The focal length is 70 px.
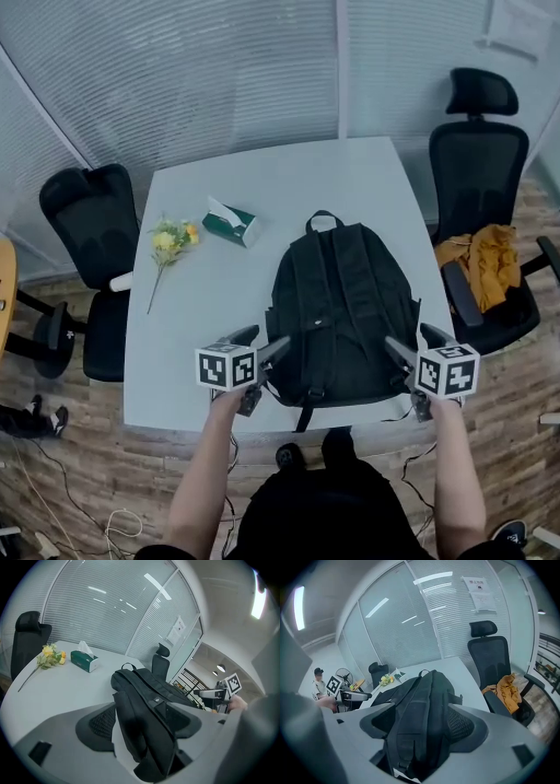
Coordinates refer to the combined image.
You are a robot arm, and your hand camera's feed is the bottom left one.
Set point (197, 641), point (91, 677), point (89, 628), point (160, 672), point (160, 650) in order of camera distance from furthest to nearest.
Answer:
point (197, 641) → point (160, 672) → point (160, 650) → point (89, 628) → point (91, 677)

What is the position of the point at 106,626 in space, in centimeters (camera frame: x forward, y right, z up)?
(55.2, -34.9, 45.8)

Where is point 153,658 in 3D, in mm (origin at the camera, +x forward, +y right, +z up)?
(830, 166, 167)

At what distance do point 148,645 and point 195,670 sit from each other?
4.77 m

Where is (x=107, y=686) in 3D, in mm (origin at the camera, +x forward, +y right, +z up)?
(317, -171, -76)

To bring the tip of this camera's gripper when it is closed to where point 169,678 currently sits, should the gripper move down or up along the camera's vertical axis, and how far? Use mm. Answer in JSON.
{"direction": "down", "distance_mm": 187}

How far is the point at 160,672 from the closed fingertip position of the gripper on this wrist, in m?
0.94

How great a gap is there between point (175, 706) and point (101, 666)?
1.547 ft

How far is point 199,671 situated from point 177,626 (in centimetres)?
451.6

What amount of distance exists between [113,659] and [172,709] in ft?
2.02

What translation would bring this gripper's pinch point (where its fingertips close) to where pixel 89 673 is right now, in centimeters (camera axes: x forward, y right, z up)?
(20.0, -29.3, 4.5)

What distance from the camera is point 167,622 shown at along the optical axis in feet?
2.67

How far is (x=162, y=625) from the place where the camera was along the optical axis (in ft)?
2.66

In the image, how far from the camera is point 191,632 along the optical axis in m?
1.25

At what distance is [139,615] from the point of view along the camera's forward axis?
0.61m

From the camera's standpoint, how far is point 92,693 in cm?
23.8

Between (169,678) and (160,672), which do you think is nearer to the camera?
(160,672)

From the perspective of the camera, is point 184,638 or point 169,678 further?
point 169,678

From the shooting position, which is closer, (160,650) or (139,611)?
(139,611)

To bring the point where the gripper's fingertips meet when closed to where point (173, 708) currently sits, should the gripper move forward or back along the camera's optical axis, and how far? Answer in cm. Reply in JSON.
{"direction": "back", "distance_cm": 4.6}

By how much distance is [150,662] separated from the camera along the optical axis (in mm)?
1168

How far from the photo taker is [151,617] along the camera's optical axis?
687mm

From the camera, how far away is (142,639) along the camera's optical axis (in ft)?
2.71

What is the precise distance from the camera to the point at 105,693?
0.28 m

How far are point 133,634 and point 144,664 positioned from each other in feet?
1.68

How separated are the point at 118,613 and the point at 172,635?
913 millimetres

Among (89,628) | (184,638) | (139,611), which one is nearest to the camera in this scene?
(89,628)
